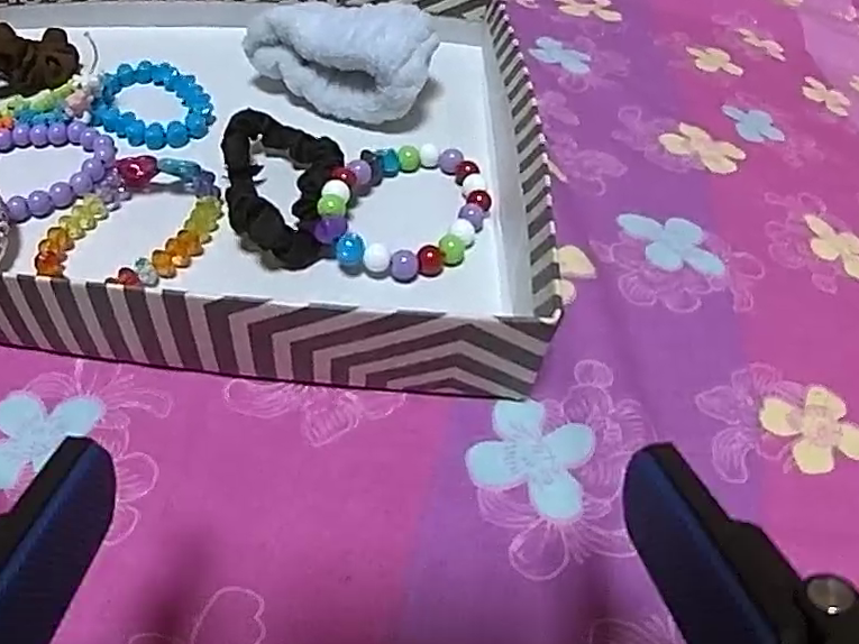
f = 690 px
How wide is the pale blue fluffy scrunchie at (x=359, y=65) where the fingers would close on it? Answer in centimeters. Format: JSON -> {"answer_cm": 5.0}
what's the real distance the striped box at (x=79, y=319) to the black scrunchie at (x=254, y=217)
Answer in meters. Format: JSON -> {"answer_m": 0.071}
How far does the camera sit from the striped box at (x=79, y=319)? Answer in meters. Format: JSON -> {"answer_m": 0.185}
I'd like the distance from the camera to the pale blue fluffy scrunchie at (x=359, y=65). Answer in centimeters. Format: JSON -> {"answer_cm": 27.5}
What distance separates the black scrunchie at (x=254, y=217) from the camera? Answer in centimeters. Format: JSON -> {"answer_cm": 23.0}
